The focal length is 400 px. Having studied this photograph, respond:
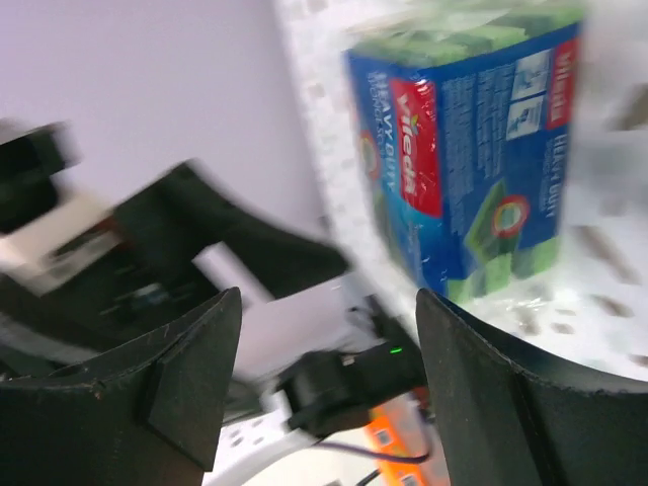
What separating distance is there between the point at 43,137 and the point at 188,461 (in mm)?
170

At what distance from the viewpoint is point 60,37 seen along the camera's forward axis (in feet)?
1.413

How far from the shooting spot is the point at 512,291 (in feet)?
0.796

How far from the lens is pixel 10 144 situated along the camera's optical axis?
17.1 centimetres

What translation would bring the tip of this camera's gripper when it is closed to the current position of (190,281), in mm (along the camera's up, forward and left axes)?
(-1, 75, 78)

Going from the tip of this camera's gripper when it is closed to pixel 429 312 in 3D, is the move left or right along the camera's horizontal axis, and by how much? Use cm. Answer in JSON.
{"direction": "right", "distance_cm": 3.3}

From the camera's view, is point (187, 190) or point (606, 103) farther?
point (187, 190)

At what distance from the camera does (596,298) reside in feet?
0.594

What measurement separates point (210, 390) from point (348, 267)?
0.114 metres

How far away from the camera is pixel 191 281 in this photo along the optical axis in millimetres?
224

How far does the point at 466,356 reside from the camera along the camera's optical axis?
93 mm

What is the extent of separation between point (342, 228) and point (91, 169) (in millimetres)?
347

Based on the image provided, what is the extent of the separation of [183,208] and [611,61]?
0.209 metres

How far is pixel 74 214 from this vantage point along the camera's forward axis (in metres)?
0.199

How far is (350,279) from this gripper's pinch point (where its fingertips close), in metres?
0.523

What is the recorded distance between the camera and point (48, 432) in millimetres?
52

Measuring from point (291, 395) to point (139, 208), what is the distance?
284mm

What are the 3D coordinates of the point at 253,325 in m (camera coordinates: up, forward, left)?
(-0.142, 0.739, 0.145)

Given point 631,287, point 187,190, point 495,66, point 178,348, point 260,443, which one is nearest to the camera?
point 178,348

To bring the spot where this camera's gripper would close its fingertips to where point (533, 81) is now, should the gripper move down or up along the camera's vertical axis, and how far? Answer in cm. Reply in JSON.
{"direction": "up", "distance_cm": 7.8}

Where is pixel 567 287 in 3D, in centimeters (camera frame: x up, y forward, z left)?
(-1.9, 19.7, -11.7)

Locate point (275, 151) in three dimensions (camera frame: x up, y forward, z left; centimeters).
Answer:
(14.4, 58.6, 8.3)

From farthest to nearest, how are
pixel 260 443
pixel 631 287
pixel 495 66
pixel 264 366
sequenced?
pixel 264 366
pixel 260 443
pixel 631 287
pixel 495 66

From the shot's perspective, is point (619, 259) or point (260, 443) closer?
point (619, 259)

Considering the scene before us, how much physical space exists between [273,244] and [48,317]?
0.353 ft

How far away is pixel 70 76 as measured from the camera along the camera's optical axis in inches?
17.79

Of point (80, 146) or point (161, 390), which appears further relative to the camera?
point (80, 146)
